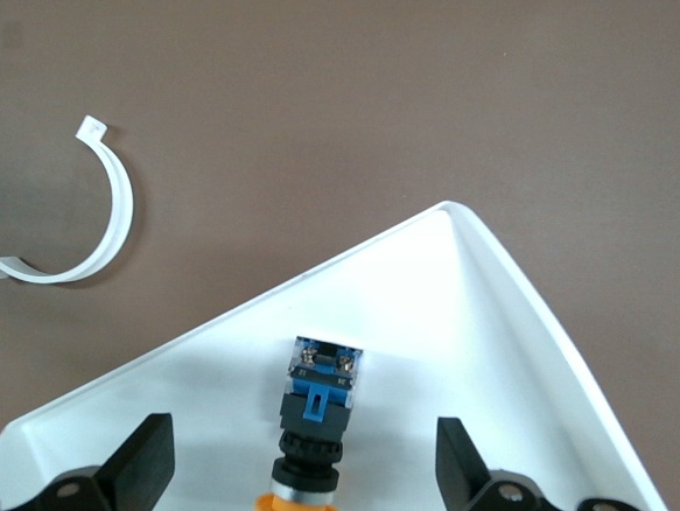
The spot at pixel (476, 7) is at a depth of 44.2 cm.
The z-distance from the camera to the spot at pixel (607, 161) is 42.1 cm.
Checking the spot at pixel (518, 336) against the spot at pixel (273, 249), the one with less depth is the spot at pixel (518, 336).
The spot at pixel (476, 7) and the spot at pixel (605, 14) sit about 12.1 cm from each other.
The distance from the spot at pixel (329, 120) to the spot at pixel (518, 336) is 30.6 cm.
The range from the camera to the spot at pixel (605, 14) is 42.9 cm.
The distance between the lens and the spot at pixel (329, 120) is 45.0 cm.
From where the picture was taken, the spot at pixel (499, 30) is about 43.9 cm away.
